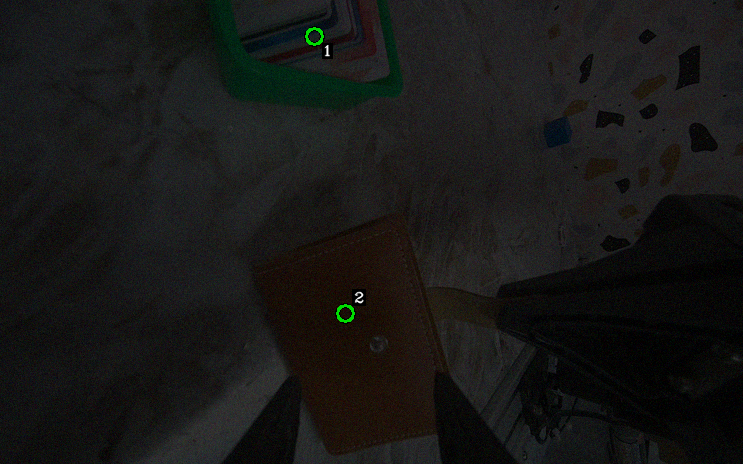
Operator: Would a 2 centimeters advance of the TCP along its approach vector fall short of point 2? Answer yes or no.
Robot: yes
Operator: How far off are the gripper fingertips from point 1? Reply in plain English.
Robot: Point 1 is located 15.3 centimeters from the end effector's fingertips.
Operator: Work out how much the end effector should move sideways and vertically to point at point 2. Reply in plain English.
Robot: In the wrist camera view, aligning the jaws with point 2 takes a move of 0.9 centimeters left and 0.5 centimeters up.
